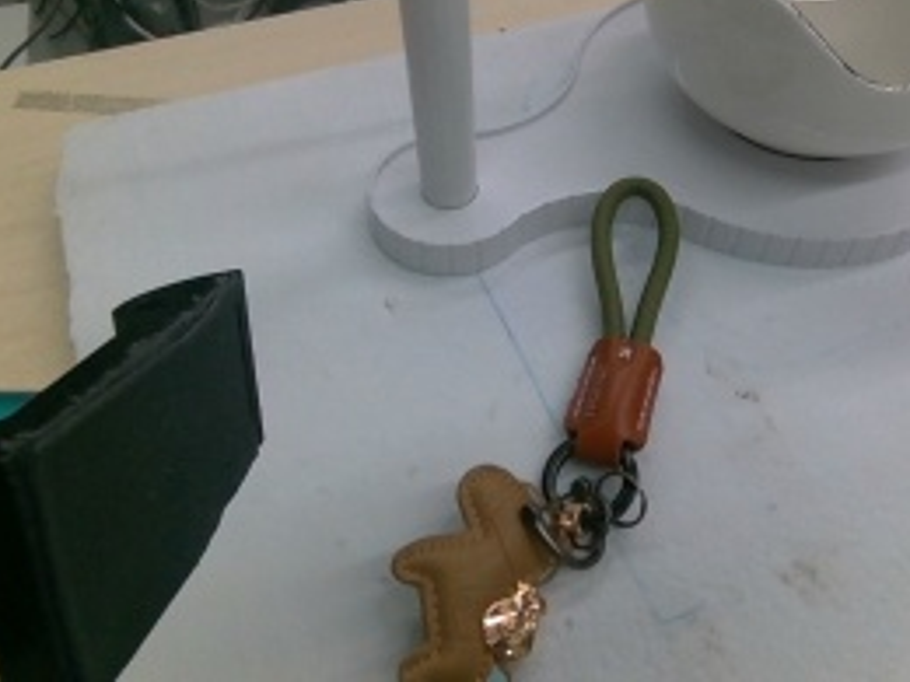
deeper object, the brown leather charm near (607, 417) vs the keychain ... brown leather charm
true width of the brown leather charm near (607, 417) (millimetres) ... 22
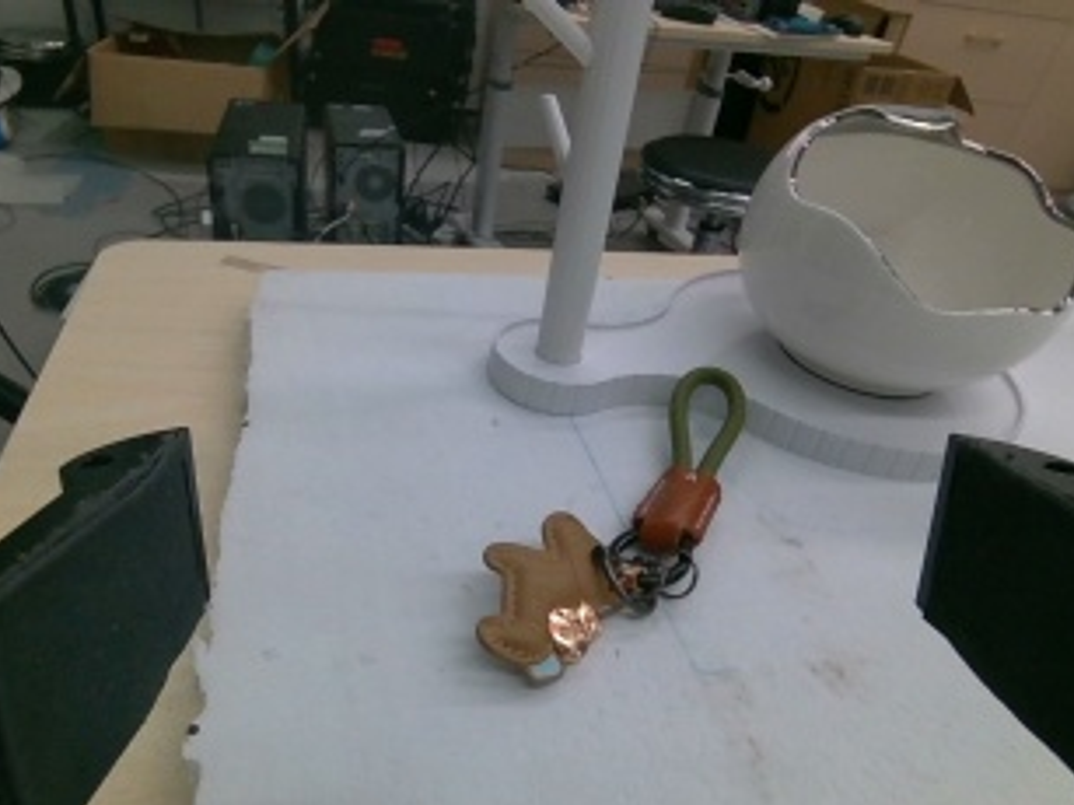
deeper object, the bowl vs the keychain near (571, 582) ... bowl
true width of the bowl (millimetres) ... 126
